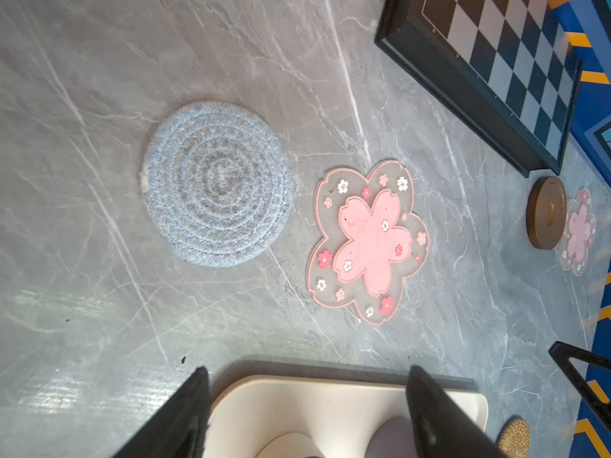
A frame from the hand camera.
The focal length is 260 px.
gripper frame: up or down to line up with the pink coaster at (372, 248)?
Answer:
down
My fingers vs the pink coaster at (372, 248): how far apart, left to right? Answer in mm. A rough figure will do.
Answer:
right: 65 mm
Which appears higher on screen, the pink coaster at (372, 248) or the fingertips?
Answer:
the pink coaster at (372, 248)
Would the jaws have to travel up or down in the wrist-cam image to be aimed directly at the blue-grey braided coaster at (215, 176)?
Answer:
up
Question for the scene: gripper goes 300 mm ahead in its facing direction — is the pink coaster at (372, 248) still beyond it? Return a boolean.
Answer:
false
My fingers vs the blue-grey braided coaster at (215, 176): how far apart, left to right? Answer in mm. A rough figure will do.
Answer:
left: 64 mm
